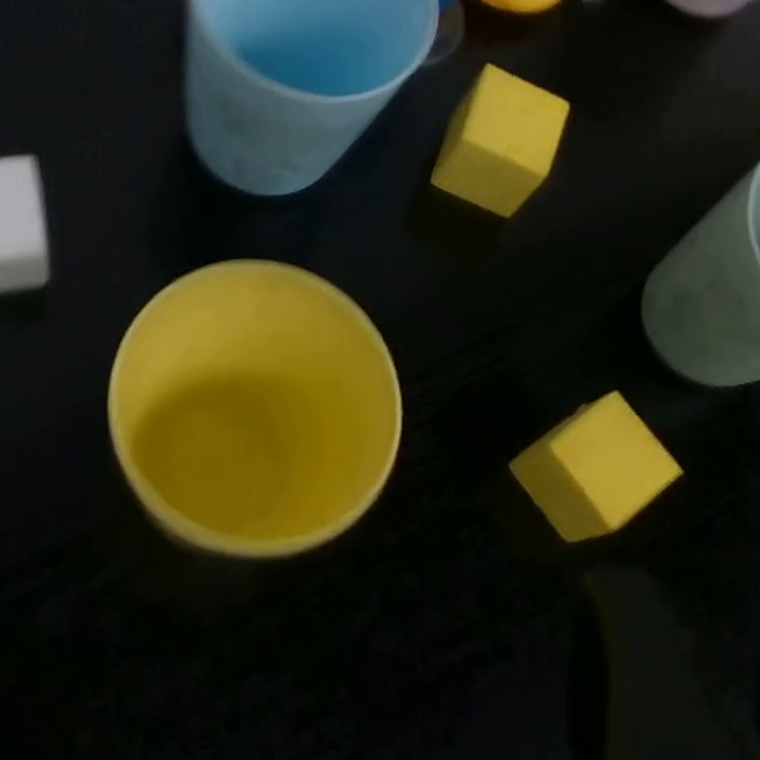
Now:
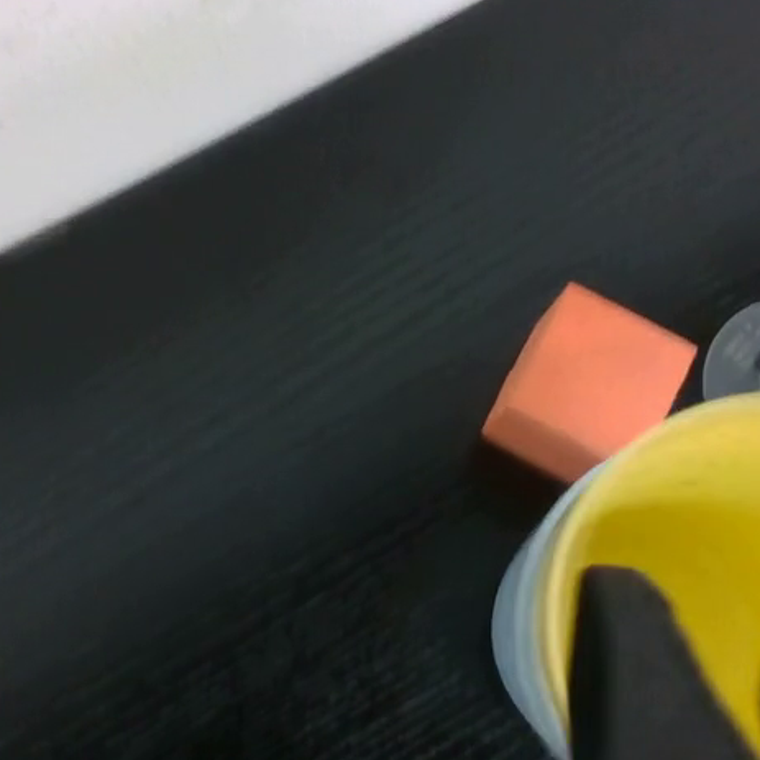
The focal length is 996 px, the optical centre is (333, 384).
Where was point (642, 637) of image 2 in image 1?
on the gripper
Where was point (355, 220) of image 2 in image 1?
out of view
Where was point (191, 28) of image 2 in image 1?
out of view
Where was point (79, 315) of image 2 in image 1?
out of view
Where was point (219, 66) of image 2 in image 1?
out of view
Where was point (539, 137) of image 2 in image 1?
out of view
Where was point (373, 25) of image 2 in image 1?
out of view
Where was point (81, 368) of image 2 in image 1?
out of view
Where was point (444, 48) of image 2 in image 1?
out of view
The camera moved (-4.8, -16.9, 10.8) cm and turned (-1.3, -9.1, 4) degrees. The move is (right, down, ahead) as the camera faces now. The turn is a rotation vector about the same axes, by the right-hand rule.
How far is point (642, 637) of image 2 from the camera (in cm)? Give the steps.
Match in image 1: it moves with the camera, so can't triangulate
Depth by eye ≈ 9.4 cm
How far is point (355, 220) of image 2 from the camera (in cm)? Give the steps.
Match in image 1: out of view, so can't triangulate
Depth by eye ≈ 33.7 cm
